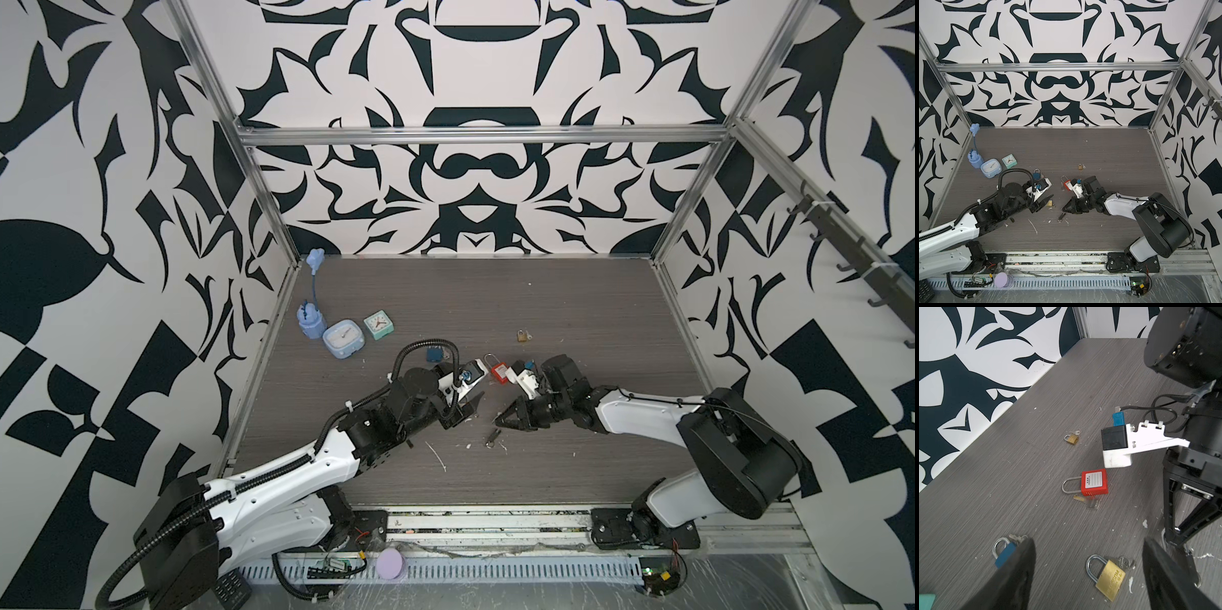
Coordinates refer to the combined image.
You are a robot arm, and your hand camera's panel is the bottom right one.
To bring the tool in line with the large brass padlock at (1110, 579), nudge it right.
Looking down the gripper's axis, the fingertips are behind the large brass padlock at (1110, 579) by 2.6 in.
